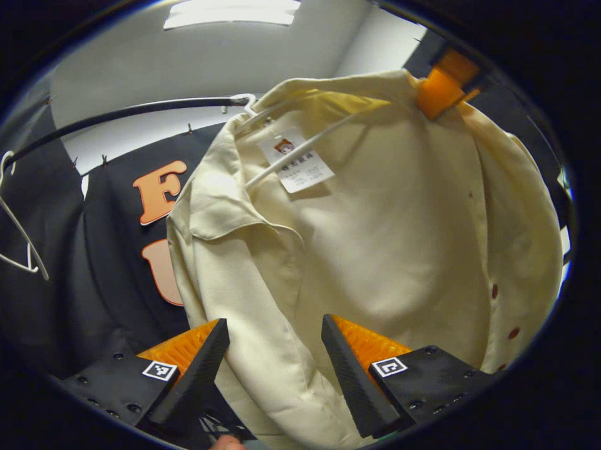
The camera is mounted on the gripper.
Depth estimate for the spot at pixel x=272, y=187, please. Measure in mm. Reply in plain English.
The depth at the spot at pixel x=272, y=187 is 201 millimeters.
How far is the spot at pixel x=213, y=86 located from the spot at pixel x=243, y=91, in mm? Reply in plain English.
The distance from the spot at pixel x=213, y=86 to the spot at pixel x=243, y=91 is 414 millimeters.
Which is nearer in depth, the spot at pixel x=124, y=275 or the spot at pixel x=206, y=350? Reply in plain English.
When the spot at pixel x=124, y=275 and the spot at pixel x=206, y=350 are compared by distance to the camera, the closer is the spot at pixel x=206, y=350.
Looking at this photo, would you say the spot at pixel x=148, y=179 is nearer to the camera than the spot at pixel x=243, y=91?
Yes
